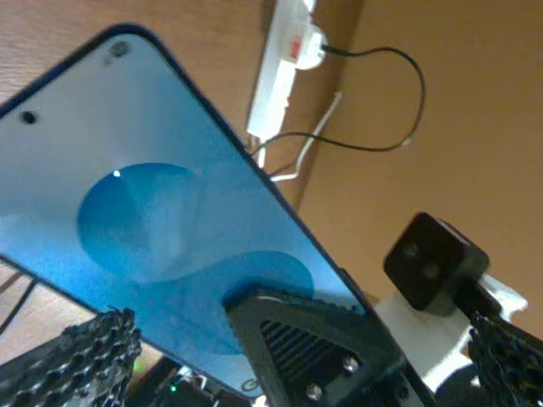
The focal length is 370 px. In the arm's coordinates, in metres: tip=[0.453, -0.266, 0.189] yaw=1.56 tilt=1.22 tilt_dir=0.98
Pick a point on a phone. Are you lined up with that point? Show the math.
Phone: pixel (113, 193)
Where the gripper would land if it went straight down: (91, 233)
Error right in the picture: about 0.012 m
Error up in the picture: about 0.008 m
Picture right, in the arm's axes = (cos(yaw), sin(yaw)) = (cos(1.56), sin(1.56)) = (0.011, 1.000)
Picture up, in the arm's axes = (-sin(yaw), cos(yaw)) = (-1.000, 0.011)
Move = error right * picture right + error up * picture up = 0.012 * (0.011, 1.000) + 0.008 * (-1.000, 0.011) = (-0.008, 0.012) m
New position = tip + move = (0.453, -0.266) + (-0.008, 0.012) = (0.445, -0.254) m
Distance to move = sqrt((-0.008)^2 + 0.012^2) = 0.014 m
Lined up (within 0.02 m)? 0.014 < 0.02, so yes
